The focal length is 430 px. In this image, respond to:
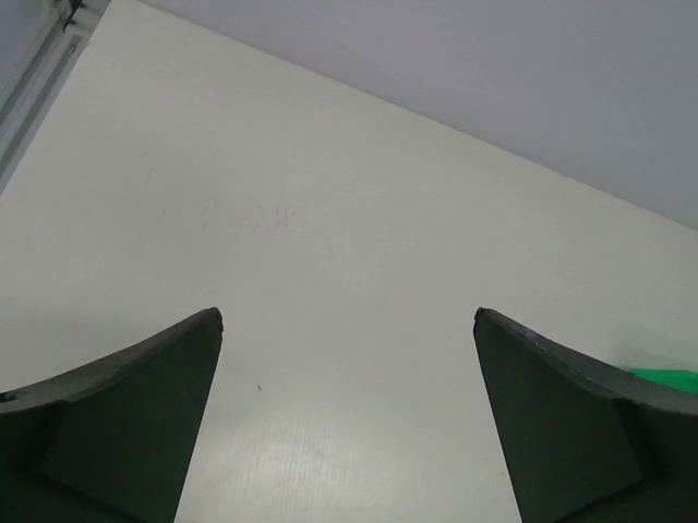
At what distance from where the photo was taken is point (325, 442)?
17.39 inches

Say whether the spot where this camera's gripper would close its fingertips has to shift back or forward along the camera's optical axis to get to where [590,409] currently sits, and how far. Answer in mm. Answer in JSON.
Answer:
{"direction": "back", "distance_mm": 72}

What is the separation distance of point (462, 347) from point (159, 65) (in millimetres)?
508

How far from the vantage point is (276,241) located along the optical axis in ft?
1.622

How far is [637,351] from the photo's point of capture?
623mm

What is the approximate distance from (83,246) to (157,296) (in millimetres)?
88

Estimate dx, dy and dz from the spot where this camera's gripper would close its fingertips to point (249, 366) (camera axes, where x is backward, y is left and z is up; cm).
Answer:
(-29.1, 10.4, -8.4)

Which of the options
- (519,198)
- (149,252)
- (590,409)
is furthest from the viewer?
(519,198)

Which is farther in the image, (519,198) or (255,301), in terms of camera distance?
(519,198)

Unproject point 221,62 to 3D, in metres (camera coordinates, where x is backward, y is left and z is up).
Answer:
(-0.549, 0.168, 0.266)

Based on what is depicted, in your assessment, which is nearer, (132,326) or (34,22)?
(132,326)

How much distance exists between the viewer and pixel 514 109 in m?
0.602

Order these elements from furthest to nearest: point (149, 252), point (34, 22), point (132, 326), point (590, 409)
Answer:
point (34, 22) → point (149, 252) → point (132, 326) → point (590, 409)

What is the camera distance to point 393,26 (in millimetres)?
516

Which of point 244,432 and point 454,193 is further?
point 454,193

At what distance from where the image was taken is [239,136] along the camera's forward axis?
1.714 ft

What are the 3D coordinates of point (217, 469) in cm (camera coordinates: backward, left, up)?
(-40.2, 12.7, -19.0)

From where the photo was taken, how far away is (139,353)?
100 mm

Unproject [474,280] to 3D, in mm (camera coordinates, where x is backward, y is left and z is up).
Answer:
(-568, -163, -16)

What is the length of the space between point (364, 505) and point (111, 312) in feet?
1.046

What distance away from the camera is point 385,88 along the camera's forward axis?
0.606 m

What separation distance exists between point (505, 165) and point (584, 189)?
0.155 m

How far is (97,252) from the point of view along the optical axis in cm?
42.8

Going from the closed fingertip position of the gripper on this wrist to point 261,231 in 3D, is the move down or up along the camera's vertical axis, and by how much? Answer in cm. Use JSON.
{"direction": "up", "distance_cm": 5.9}

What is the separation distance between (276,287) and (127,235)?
0.536 feet

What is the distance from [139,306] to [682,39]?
0.654 metres

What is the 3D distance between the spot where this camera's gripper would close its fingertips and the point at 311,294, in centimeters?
34.1
